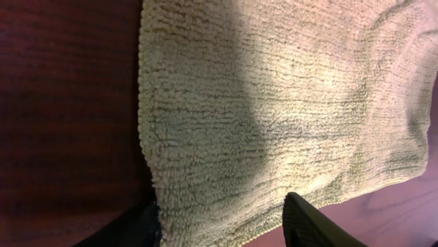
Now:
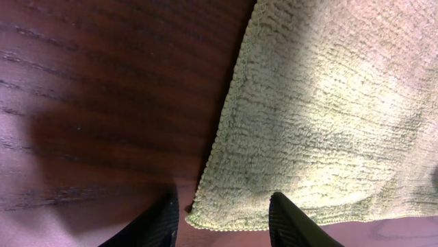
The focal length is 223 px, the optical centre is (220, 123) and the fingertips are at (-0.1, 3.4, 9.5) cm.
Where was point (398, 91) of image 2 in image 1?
[335, 67]
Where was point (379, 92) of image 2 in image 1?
[315, 71]
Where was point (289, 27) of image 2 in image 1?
[185, 26]
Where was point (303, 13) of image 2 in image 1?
[196, 10]
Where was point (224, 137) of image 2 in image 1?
[149, 154]
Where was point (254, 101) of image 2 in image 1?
[172, 108]
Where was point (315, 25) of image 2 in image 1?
[216, 19]
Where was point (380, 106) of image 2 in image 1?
[321, 85]
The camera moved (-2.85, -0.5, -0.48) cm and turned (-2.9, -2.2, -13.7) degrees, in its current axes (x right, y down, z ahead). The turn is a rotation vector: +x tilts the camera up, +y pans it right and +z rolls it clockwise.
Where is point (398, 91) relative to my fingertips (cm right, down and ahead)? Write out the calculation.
Match in image 1: (335, 67)
Lens distortion: small
With the camera's turn undone = (335, 67) rotated by (2.9, 2.2, 13.7) degrees = (359, 85)
Disparity in x = 359 − 398 = -39 px
Pixels from centre = 359 − 220 = 139 px
Depth = (focal length × move right − pixels from centre × move ahead) ÷ disparity = (223 × (-2.85) − 139 × (-0.48)) ÷ (-39) = (-635.55 − (-66.72)) ÷ (-39) = -568.83 ÷ (-39) = 14.6 cm
Right of the camera = (x − centre x) × depth ÷ focal length = (398 − 220) × 14.6 ÷ 223 = 11.7 cm
Down from the camera = (y − centre y) × depth ÷ focal length = (91 − 123) × 14.6 ÷ 223 = -2.1 cm
Offset = (right, down, depth) − fingertips = (11.7, -2.1, 14.6) − (-0.1, 3.4, 9.5) = (11.8, -5.5, 5.1) cm
Is that point where the fingertips would close? no
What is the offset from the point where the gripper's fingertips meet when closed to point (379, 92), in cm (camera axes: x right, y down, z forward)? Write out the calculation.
Match in image 1: (315, 71)
Lens distortion: small
With the camera's turn undone = (315, 71) rotated by (2.9, 2.2, 13.7) degrees = (338, 84)
Disparity in x = 338 − 379 = -41 px
Pixels from centre = 338 − 220 = 118 px
Depth = (focal length × move right − pixels from centre × move ahead) ÷ disparity = (223 × (-2.85) − 118 × (-0.48)) ÷ (-41) = (-635.55 − (-56.64)) ÷ (-41) = -578.91 ÷ (-41) = 14.1 cm
Right of the camera ≈ 10.2 cm
Down from the camera ≈ -2.0 cm
Offset = (right, down, depth) − fingertips = (10.2, -2.0, 14.1) − (-0.1, 3.4, 9.5) = (10.3, -5.4, 4.6) cm
Is that point where the fingertips would close? no
